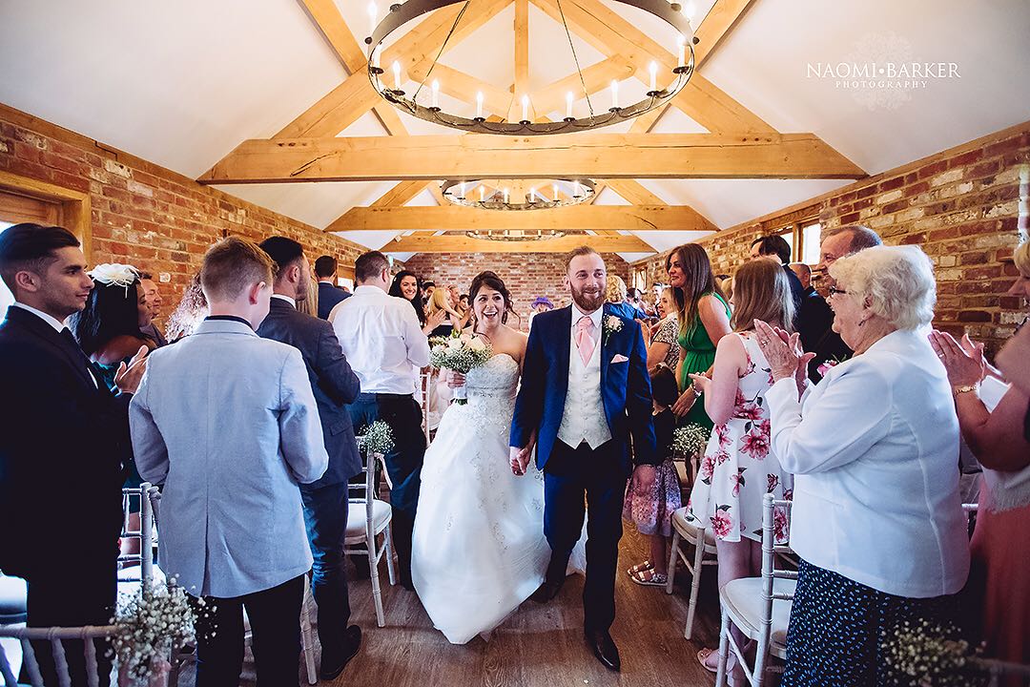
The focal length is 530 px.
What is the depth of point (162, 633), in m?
0.95
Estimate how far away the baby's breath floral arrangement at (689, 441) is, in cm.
257.6
